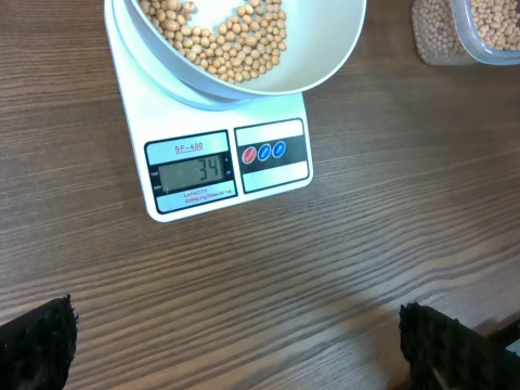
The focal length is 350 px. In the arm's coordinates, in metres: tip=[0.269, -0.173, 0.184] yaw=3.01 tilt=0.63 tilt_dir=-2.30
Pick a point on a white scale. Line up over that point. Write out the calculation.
White scale: at (222, 147)
Spot straight below the gripper: (149, 250)
Gap right in the picture ≈ 0.053 m
Gap up in the picture ≈ 0.082 m
Picture right, in the arm's axes = (cos(yaw), sin(yaw)) = (cos(3.01), sin(3.01)) = (-0.991, 0.131)
Picture up, in the arm's axes = (-sin(yaw), cos(yaw)) = (-0.131, -0.991)
Move = gap right × picture right + gap up × picture up = 0.053 × (-0.991, 0.131) + 0.082 × (-0.131, -0.991) = (-0.063, -0.074) m
Target = tip + move = (0.269, -0.173) + (-0.063, -0.074) = (0.206, -0.247) m
Distance to move = √((-0.063)² + (-0.074)²) = 0.097 m
Lined up to begin with (within 0.02 m)? 0.097 ≥ 0.02, so no
